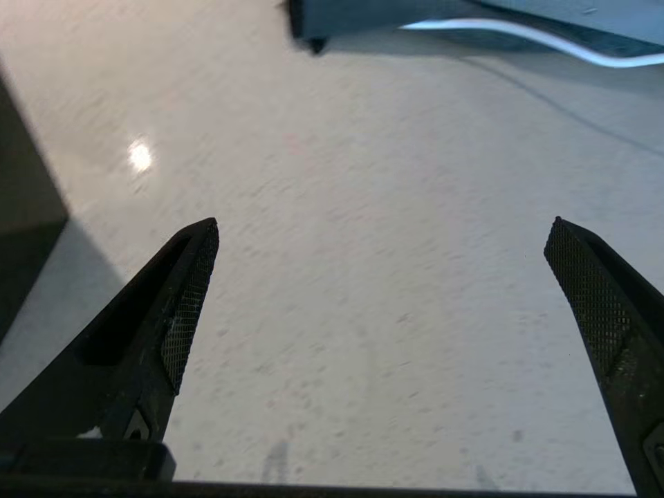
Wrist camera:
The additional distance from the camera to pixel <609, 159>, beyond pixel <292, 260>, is 118 mm.
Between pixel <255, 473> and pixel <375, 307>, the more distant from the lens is pixel <375, 307>.
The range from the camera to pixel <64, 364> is 76 mm.
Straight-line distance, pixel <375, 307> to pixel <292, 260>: 57 mm.
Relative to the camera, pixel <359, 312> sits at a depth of 260 mm.
